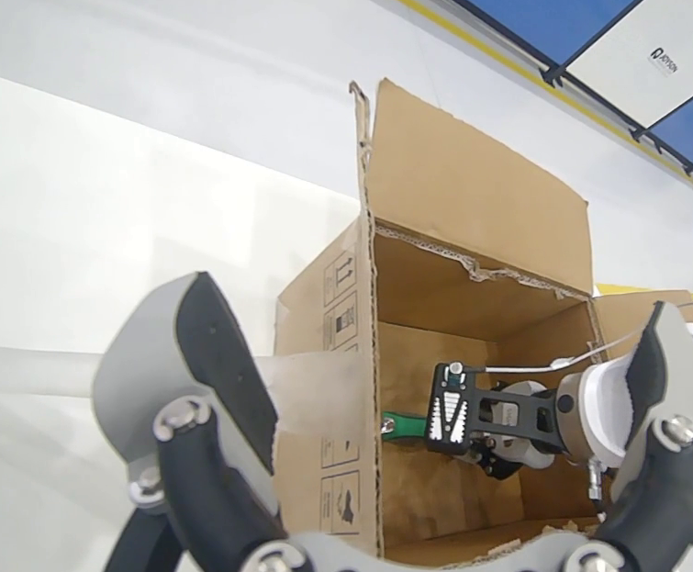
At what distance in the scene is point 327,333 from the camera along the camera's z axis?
0.310 meters

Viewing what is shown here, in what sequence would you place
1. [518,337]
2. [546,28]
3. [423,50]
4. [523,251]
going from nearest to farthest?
[523,251], [518,337], [423,50], [546,28]

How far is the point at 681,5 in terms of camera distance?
2308 mm

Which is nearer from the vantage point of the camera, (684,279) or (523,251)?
(523,251)

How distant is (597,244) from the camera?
2255 mm

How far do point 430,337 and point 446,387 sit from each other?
17.5 centimetres

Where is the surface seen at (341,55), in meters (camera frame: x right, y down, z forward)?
(-0.020, -0.903, 1.732)

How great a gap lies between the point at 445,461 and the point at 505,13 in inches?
108.99

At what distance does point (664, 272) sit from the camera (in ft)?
8.598

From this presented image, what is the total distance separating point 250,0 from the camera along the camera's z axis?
62.65 inches

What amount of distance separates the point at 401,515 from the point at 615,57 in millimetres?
3420

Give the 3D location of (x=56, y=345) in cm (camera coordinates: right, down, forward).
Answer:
(-20.4, 4.2, 34.8)

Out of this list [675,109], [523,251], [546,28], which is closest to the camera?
[523,251]

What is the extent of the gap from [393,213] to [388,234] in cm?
1.6

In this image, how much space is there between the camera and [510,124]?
2.268 m

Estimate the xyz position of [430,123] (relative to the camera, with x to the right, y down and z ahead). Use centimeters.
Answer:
(7.2, -14.1, 37.2)

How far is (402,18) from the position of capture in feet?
6.913

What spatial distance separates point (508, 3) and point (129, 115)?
2.204 metres

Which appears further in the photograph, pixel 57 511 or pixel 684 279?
pixel 684 279

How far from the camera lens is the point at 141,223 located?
1.358 ft

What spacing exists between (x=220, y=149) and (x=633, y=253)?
2441 mm

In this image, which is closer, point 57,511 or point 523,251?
point 57,511

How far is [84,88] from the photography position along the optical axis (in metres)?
1.161
